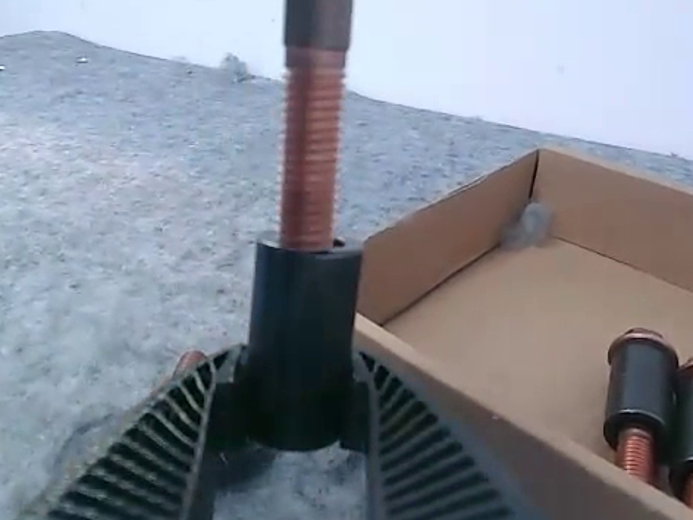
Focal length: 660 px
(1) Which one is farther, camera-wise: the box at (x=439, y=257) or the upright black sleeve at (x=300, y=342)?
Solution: The box
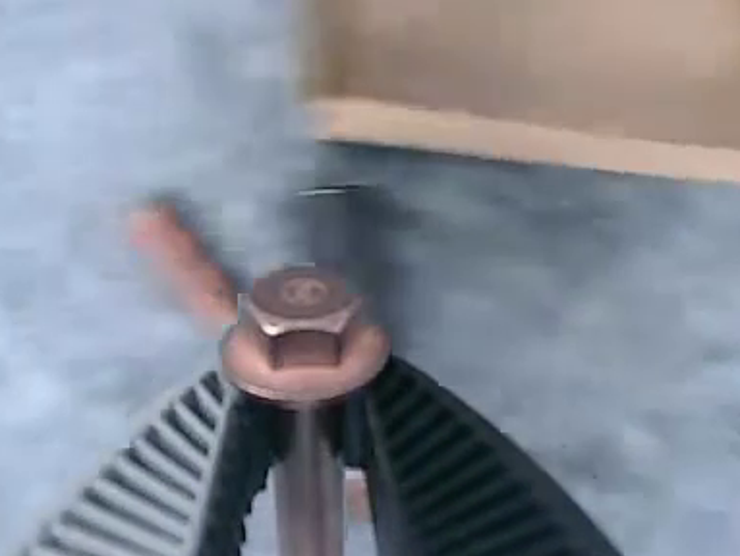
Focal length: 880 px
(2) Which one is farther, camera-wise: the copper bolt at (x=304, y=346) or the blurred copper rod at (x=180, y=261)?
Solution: The blurred copper rod
